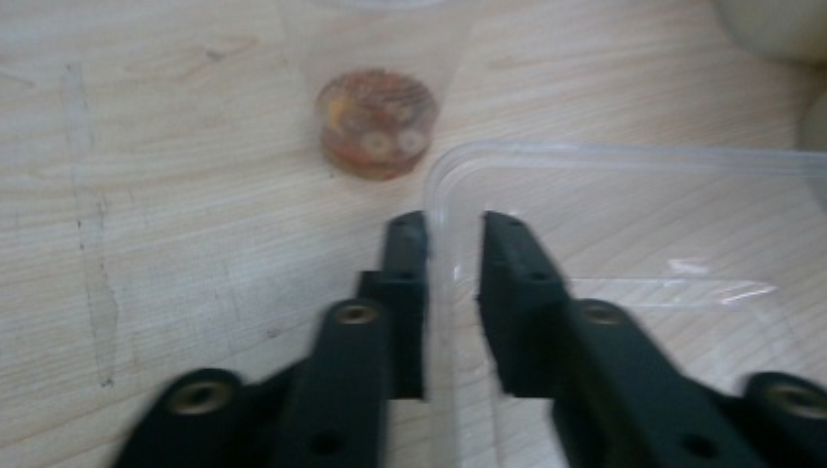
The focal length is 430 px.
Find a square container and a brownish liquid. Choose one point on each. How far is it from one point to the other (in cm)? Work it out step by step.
Square container: at (681, 231), depth ≈ 18.1 cm
Brownish liquid: at (375, 119), depth ≈ 16.7 cm
Gap across the image ≈ 13.7 cm
Depth gap = 18.1 − 16.7 = 1.4 cm
Distance = √(gap across the image² + depth gap²) = √(13.7² + 1.4²) = 13.8 cm
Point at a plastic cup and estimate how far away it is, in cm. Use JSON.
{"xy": [375, 47], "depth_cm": 21.6}
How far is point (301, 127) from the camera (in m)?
0.191
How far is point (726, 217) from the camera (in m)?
0.184
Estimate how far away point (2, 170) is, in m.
0.171
